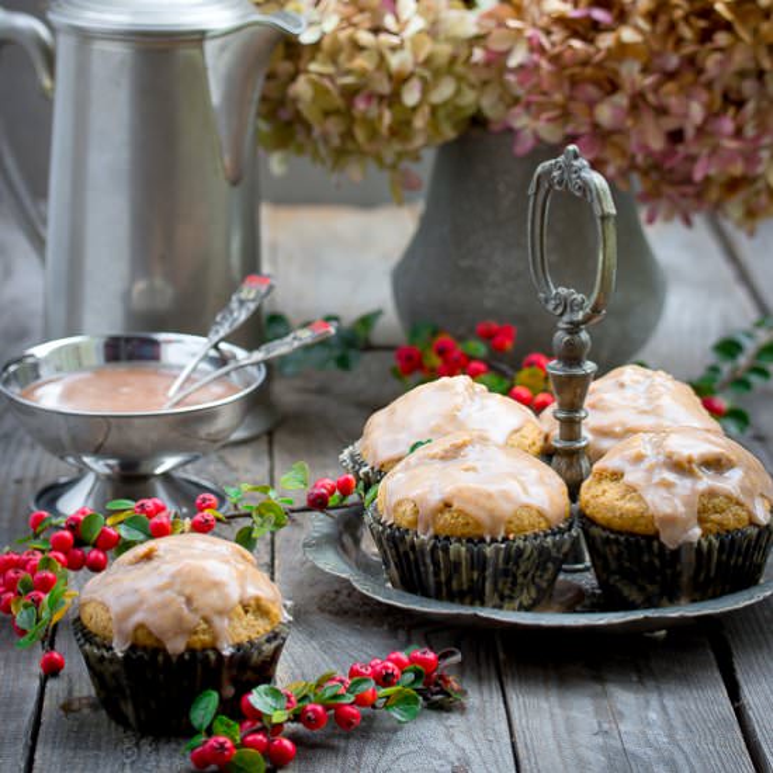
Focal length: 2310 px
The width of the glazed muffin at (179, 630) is 6.6 centimeters.
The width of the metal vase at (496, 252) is 12.3 centimeters.
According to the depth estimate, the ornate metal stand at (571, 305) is 83.8 centimeters from the camera.
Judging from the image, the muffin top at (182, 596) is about 6.5 centimeters long.
